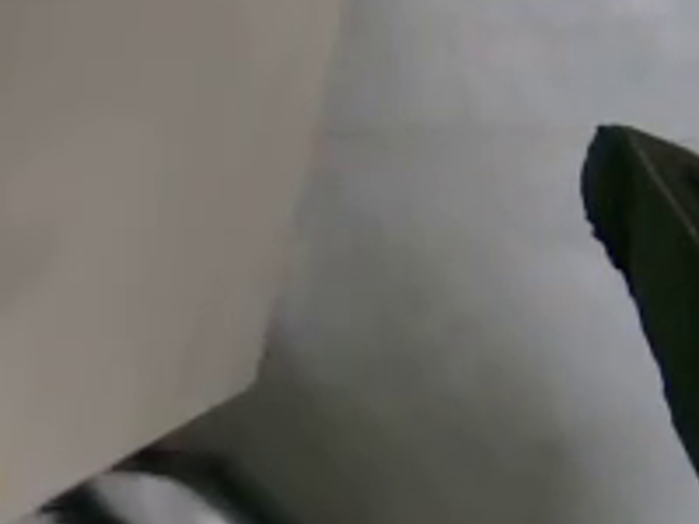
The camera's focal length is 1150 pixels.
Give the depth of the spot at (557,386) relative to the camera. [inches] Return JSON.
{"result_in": 28.8}
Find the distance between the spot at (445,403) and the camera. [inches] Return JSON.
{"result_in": 29.1}
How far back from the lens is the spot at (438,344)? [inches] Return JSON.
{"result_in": 28.9}
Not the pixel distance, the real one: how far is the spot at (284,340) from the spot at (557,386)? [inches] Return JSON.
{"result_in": 6.4}
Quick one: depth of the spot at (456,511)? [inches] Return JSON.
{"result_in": 29.6}
